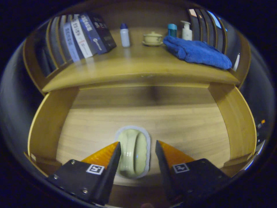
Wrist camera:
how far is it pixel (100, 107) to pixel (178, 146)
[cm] 24.9 cm or so.
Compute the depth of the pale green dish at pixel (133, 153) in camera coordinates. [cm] Somewhere near 13.7 cm.
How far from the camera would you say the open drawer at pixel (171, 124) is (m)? I'd estimate 0.226 m.
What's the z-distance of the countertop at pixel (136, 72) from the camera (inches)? Approximately 6.4 in.
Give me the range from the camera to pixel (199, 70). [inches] Somewhere near 6.9 in.
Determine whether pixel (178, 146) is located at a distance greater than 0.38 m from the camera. no
